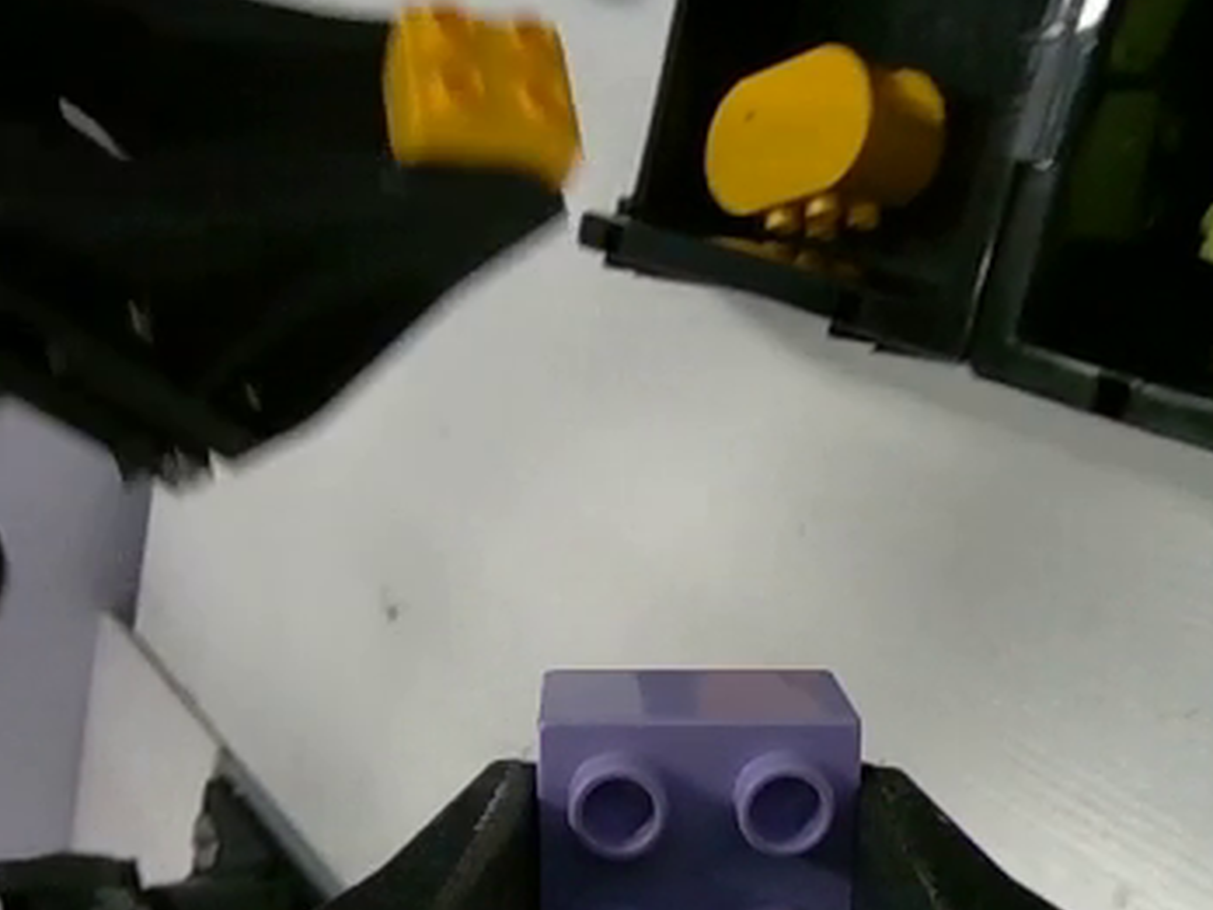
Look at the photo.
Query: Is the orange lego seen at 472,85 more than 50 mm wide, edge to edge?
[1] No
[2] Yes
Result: 1
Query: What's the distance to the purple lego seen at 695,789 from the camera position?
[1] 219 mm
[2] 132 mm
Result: 2
